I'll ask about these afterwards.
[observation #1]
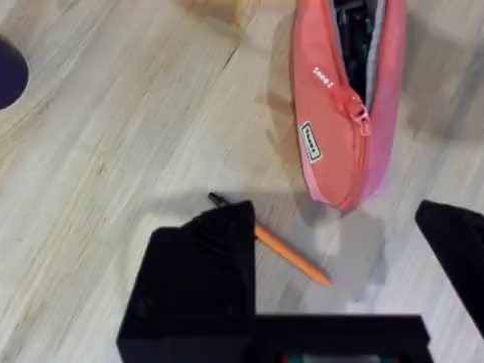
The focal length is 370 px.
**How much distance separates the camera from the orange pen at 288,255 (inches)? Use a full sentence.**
The distance from the camera to the orange pen at 288,255 is 14.0 in.

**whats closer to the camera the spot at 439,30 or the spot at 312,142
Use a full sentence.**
For the spot at 439,30 versus the spot at 312,142, closer to the camera is the spot at 312,142.

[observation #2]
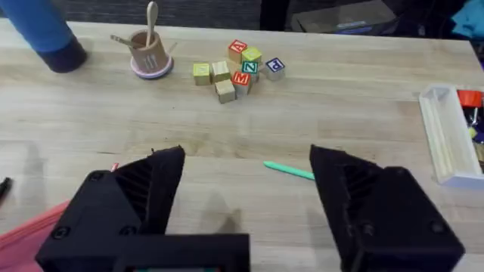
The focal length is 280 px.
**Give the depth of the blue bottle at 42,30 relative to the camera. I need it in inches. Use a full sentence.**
Measured from the camera, the blue bottle at 42,30 is 18.4 in away.

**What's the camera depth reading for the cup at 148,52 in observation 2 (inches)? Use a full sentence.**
The z-distance from the camera to the cup at 148,52 in observation 2 is 19.7 in.

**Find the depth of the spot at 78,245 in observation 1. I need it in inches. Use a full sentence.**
The camera sees the spot at 78,245 in observation 1 at a depth of 14.3 in.

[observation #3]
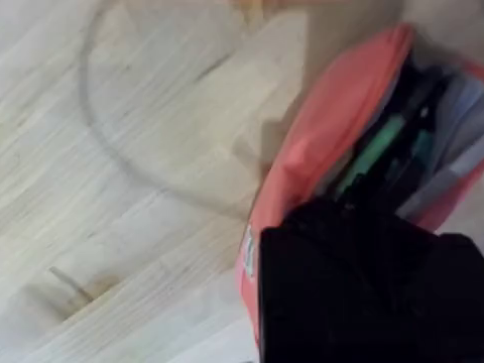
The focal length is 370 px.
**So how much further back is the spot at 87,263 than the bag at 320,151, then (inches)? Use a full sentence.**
The distance from the camera to the spot at 87,263 exceeds that to the bag at 320,151 by 4.4 in.

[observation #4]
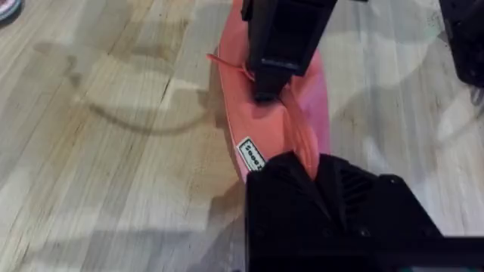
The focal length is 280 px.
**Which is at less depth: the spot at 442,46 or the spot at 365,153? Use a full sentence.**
Depth-wise, of the spot at 442,46 and the spot at 365,153, the nearer is the spot at 365,153.

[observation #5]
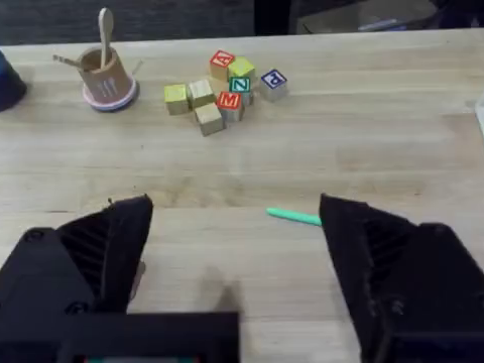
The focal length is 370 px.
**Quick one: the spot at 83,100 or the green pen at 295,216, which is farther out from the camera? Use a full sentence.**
As for the green pen at 295,216 and the spot at 83,100, the farther away is the spot at 83,100.

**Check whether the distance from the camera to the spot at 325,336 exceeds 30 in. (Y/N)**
N

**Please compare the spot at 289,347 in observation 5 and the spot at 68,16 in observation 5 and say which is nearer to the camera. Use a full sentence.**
Out of the spot at 289,347 in observation 5 and the spot at 68,16 in observation 5, closest to the camera is the spot at 289,347 in observation 5.

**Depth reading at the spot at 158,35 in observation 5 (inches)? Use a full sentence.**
In camera coordinates, the spot at 158,35 in observation 5 has a depth of 78.9 in.

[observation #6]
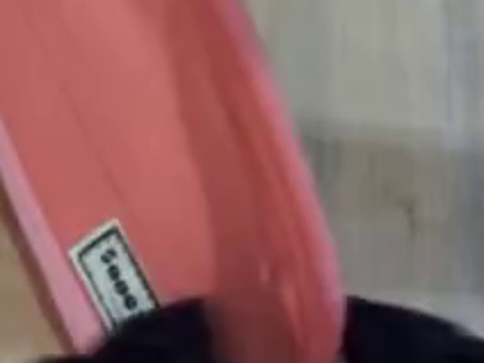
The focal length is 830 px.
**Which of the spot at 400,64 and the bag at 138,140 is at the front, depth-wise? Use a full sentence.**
Between the spot at 400,64 and the bag at 138,140, the one more in the foreground is the bag at 138,140.

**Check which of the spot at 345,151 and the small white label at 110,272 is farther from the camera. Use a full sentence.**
For the spot at 345,151 versus the small white label at 110,272, the deeper object is the spot at 345,151.

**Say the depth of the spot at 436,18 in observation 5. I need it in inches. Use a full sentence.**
The range from the camera to the spot at 436,18 in observation 5 is 73.9 in.

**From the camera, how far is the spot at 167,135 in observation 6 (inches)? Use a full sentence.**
The spot at 167,135 in observation 6 appears at a camera distance of 8.4 in.

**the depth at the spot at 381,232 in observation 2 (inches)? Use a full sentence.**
As far as I can tell, the spot at 381,232 in observation 2 is 4.3 in from the camera.

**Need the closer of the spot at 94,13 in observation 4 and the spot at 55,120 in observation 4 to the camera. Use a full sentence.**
Between the spot at 94,13 in observation 4 and the spot at 55,120 in observation 4, the lens is nearest to the spot at 55,120 in observation 4.

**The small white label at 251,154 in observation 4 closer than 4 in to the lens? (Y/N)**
N

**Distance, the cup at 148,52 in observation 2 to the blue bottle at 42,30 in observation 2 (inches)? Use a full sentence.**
As the crow flies, the cup at 148,52 in observation 2 to the blue bottle at 42,30 in observation 2 is 6.9 in.

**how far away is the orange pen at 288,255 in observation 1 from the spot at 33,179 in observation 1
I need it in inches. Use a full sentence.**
The spot at 33,179 in observation 1 and the orange pen at 288,255 in observation 1 are 10.5 in apart.

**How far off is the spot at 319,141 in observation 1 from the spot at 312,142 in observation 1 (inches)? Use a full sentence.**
From the spot at 312,142 in observation 1 to the spot at 319,141 in observation 1 it is 0.3 in.

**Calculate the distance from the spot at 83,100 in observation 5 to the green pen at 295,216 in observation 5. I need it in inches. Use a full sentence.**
The segment joining the spot at 83,100 in observation 5 and the green pen at 295,216 in observation 5 has a length of 14.4 in.

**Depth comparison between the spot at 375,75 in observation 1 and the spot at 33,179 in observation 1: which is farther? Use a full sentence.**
As for the spot at 375,75 in observation 1 and the spot at 33,179 in observation 1, the farther away is the spot at 33,179 in observation 1.

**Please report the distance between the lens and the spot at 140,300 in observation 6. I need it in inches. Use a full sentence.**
The range from the camera to the spot at 140,300 in observation 6 is 8.4 in.

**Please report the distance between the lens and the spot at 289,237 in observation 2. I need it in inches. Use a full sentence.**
In camera coordinates, the spot at 289,237 in observation 2 has a depth of 16.3 in.

